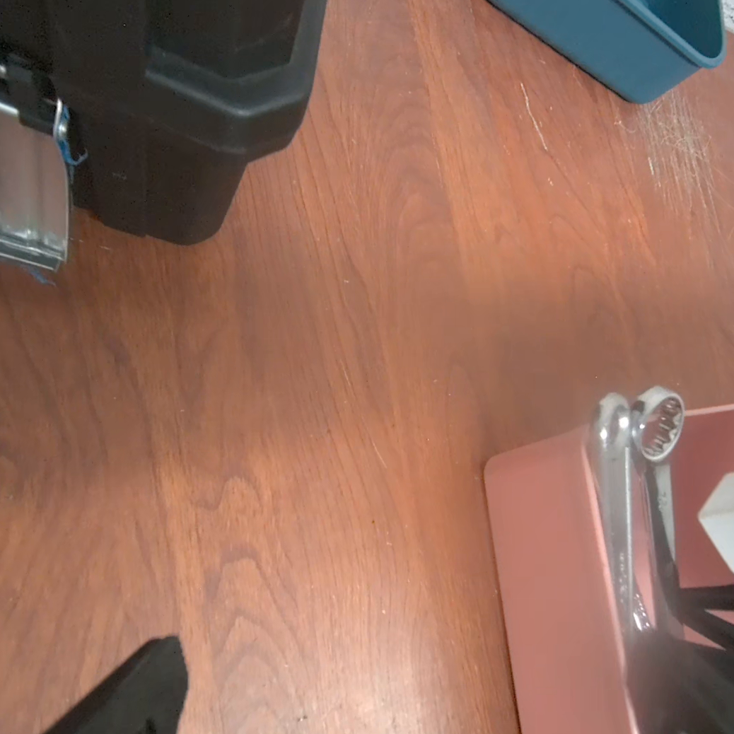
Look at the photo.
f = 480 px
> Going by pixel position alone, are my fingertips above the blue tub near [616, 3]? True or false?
False.
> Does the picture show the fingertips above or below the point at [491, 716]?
Above.
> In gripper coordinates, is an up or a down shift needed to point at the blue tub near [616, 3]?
Up.
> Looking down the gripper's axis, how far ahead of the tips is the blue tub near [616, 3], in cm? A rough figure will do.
36 cm.
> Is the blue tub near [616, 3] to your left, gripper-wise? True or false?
False.
